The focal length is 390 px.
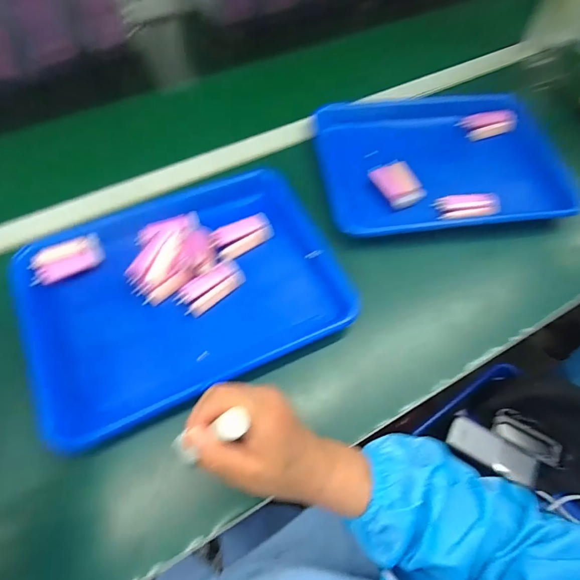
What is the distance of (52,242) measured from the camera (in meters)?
0.46

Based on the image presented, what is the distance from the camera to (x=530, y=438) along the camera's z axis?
2.106ft

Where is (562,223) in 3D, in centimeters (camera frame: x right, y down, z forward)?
(39.6, -9.7, 56.1)

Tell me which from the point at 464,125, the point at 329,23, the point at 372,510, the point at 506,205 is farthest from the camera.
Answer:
the point at 329,23

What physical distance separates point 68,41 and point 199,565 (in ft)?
2.75

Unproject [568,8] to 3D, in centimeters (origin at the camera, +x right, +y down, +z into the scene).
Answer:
(49.1, -49.6, 67.9)

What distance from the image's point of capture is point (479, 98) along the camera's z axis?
24.80 inches

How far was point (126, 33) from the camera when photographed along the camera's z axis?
0.71 m

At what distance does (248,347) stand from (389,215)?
259 millimetres

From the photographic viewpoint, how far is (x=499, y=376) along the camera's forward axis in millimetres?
668

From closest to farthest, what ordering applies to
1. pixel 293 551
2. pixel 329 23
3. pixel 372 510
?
pixel 372 510, pixel 293 551, pixel 329 23

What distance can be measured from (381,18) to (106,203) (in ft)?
2.66

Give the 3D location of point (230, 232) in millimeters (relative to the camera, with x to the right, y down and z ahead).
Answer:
(-73, -71, 472)

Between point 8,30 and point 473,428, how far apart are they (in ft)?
3.20

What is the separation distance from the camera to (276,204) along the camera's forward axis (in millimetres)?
497

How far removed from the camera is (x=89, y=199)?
1.673 ft

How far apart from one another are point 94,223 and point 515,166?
1.905 ft

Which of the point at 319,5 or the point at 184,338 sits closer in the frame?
the point at 184,338

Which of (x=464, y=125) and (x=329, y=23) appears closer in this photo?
(x=464, y=125)

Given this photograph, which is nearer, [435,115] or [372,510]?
[372,510]

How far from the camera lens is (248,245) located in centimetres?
47.6

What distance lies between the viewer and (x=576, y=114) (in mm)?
671

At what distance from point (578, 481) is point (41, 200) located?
1.03 meters
